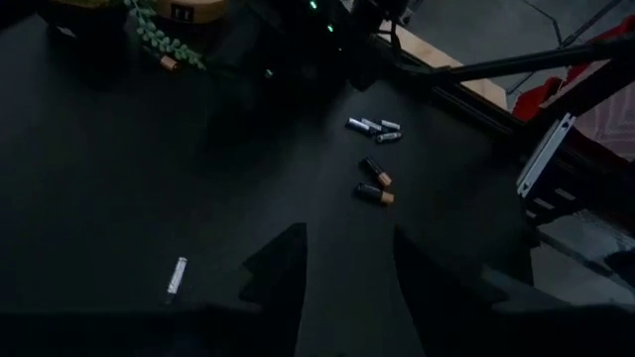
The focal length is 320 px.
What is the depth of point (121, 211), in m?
0.297
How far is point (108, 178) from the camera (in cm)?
30.7
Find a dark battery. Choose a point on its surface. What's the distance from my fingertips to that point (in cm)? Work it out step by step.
Where the fingertips would meet: at (349, 237), depth ~ 11.0 cm
Dark battery: at (369, 192), depth ~ 40.5 cm
Ahead = object depth - fingertip depth = 40.5 - 11.0 = 29.5 cm
Right of the fingertips ~ 5.3 cm
Down from the fingertips ~ -0.4 cm
Straight-line distance = sqrt(ahead**2 + right**2 + down**2) = sqrt(29.5**2 + 5.3**2 + (-0.4)**2) = 30.0 cm
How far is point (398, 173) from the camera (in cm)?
45.9
